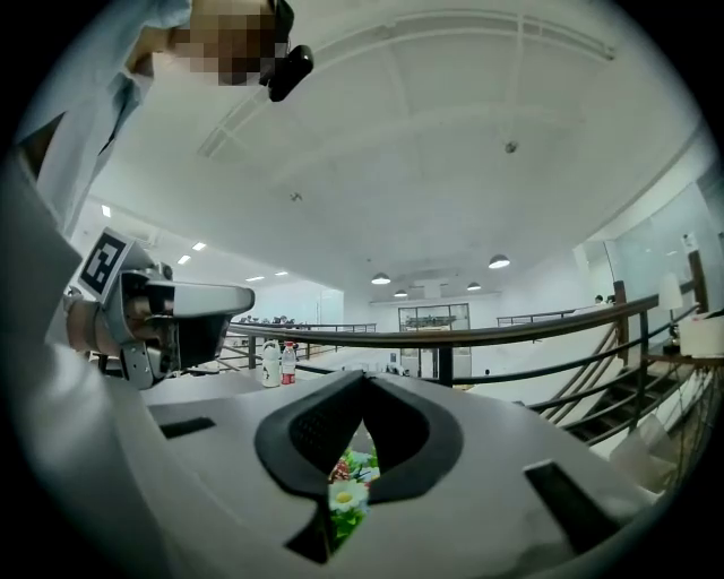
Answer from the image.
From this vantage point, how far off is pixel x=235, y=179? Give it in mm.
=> It's about 2293 millimeters away.
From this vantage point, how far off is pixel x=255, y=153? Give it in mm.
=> It's about 2052 millimeters away.
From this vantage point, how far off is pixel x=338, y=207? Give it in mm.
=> It's about 3627 millimeters away.
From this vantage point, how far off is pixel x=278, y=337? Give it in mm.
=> It's about 1084 millimeters away.
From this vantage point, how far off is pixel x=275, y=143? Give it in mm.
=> It's about 1965 millimeters away.
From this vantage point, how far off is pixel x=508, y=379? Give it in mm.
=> It's about 587 millimeters away.
